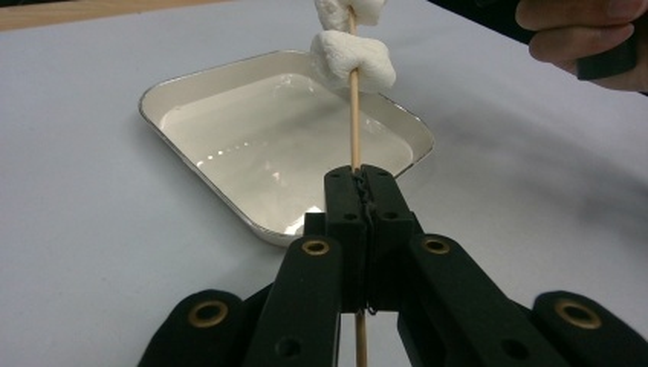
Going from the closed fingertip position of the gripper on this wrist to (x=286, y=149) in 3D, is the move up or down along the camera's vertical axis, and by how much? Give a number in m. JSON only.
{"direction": "up", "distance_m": 0.030}

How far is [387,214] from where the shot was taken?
8.0cm

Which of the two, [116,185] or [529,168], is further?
[529,168]

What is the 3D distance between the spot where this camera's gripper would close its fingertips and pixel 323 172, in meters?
0.098

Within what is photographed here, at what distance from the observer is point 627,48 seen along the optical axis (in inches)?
6.72

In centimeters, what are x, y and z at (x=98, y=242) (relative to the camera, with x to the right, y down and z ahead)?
(-10.6, 2.7, 15.4)

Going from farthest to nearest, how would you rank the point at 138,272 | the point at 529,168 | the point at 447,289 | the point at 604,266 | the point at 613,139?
the point at 613,139 → the point at 529,168 → the point at 604,266 → the point at 138,272 → the point at 447,289

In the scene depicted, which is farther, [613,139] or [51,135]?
[613,139]

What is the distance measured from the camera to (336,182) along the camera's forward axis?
98 millimetres

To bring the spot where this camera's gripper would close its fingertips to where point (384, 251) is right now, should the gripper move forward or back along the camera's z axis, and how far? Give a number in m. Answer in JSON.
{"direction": "back", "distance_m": 0.035}

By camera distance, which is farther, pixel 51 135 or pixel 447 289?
pixel 51 135

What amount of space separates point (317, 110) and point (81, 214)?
0.535ft

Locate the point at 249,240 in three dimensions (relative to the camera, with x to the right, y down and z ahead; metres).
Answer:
(-0.038, 0.029, 0.169)

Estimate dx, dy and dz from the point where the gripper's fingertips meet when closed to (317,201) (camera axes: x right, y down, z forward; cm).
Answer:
(-1.4, 0.2, 7.9)

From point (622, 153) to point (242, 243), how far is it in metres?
0.343

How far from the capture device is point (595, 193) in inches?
9.80

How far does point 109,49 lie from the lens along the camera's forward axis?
10.52 inches

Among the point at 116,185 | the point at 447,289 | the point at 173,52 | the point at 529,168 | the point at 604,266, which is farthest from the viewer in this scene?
the point at 173,52

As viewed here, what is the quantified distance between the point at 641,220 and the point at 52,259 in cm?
35.8

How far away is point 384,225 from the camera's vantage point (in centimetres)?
7.7

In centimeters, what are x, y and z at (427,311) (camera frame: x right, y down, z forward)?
(1.9, 2.4, 6.2)

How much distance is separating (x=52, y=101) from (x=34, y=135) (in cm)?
3.4

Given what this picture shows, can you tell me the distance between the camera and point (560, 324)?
53 mm

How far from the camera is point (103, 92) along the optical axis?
22.9 centimetres

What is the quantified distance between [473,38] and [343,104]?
0.276 m

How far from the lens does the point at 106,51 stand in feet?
0.870

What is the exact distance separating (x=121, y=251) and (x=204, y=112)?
112mm
